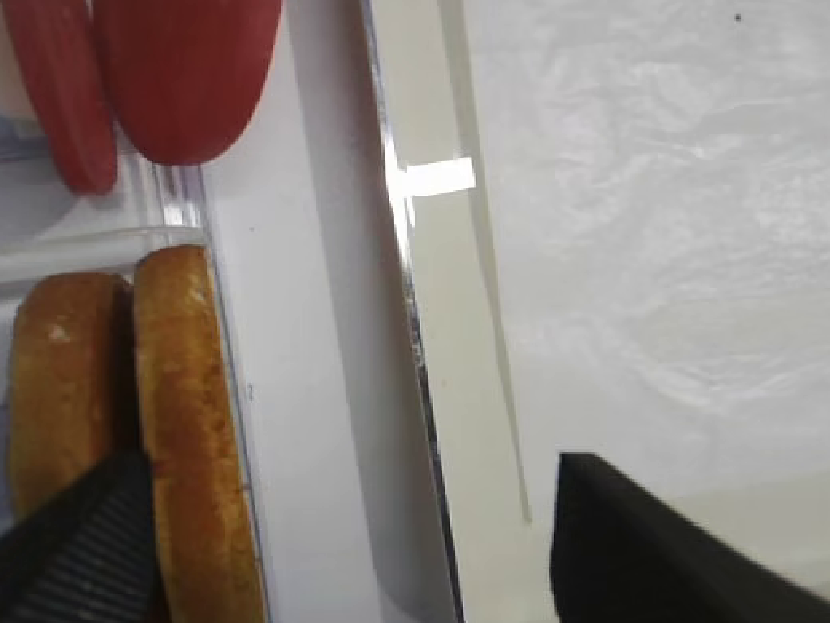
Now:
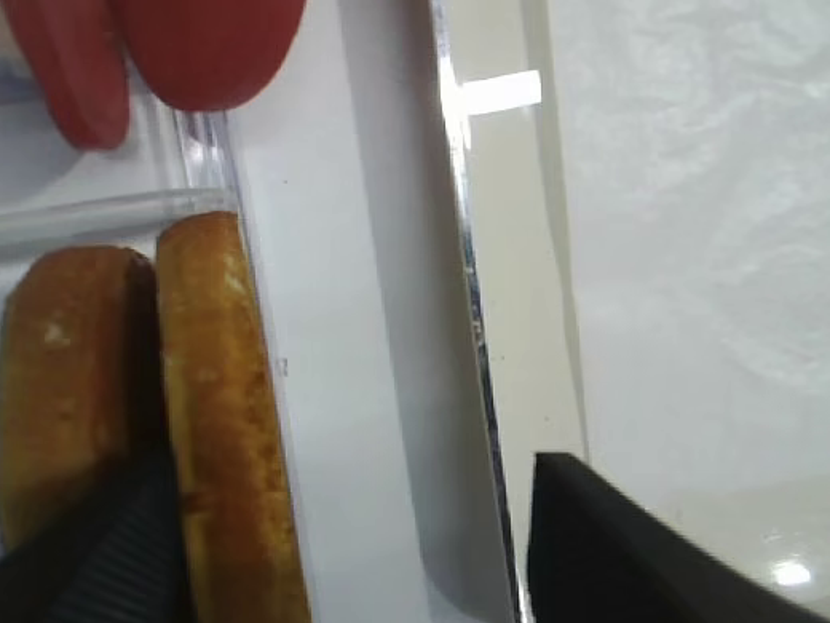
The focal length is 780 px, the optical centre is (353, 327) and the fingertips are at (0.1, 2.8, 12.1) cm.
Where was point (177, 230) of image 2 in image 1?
[153, 257]
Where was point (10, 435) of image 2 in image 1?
[22, 413]
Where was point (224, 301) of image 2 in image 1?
[187, 309]
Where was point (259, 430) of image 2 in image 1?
[213, 409]
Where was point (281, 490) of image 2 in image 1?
[230, 457]
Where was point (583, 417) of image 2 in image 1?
[515, 435]
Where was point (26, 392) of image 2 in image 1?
[35, 378]
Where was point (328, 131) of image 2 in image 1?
[288, 185]
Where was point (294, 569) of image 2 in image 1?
[241, 527]
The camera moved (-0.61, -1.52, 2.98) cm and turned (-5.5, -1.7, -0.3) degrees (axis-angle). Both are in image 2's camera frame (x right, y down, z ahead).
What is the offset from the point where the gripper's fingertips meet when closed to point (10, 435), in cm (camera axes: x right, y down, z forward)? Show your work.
In image 1: (22, 413)
Lens distortion: small
Without the rotation = (22, 413) rotated by (5.5, 1.7, 0.3) degrees = (51, 336)
Shift in y = 336 - 435 = -99 px
Pixels from centre = 336 - 327 = 9 px
Depth = (focal length * move down - pixels from centre * move ahead) / shift = (780 * (-1.52) - 9 * 2.98) / (-99) = (-1185.6 - 26.82) / (-99) = -1212.42 / (-99) = 12.2 cm
Right of the camera = (x - centre x) * depth / focal length = (10 - 353) * 12.2 / 780 = -5.4 cm
Down from the camera = (y - centre y) * depth / focal length = (435 - 327) * 12.2 / 780 = 1.7 cm
From the fingertips = (right, down, depth) - fingertips = (-5.4, 1.7, 12.2) - (0.1, 2.8, 12.1) = (-5.5, -1.1, 0.1) cm
Between the fingers? no
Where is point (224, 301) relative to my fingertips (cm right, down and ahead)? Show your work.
In image 1: (187, 309)
Lens distortion: small
Without the rotation = (187, 309) rotated by (5.5, 1.7, 0.3) degrees = (210, 233)
Shift in y = 233 - 301 = -68 px
Pixels from centre = 233 - 327 = -94 px
Depth = (focal length * move down - pixels from centre * move ahead) / shift = (780 * (-1.52) - (-94) * 2.98) / (-68) = (-1185.6 - (-280.12)) / (-68) = -905.48 / (-68) = 13.3 cm
Right of the camera = (x - centre x) * depth / focal length = (224 - 353) * 13.3 / 780 = -2.2 cm
Down from the camera = (y - centre y) * depth / focal length = (301 - 327) * 13.3 / 780 = -0.4 cm
From the fingertips = (right, down, depth) - fingertips = (-2.2, -0.4, 13.3) - (0.1, 2.8, 12.1) = (-2.3, -3.2, 1.2) cm
Between the fingers? no
